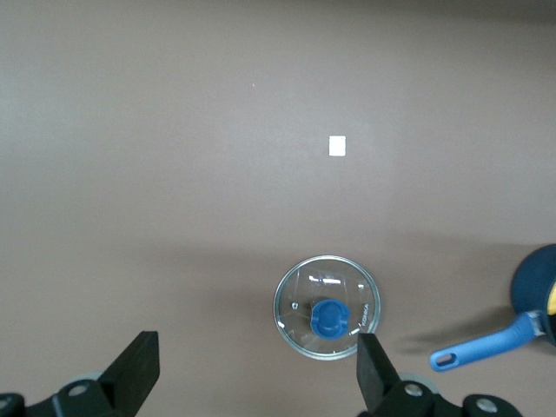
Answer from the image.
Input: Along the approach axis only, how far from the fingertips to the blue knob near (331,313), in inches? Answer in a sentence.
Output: The remaining forward travel before the fingers are even with the blue knob near (331,313) is 12.7in.
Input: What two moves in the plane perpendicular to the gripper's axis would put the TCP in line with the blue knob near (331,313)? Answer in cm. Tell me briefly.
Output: Move the gripper 8.4cm right and 11.5cm down.
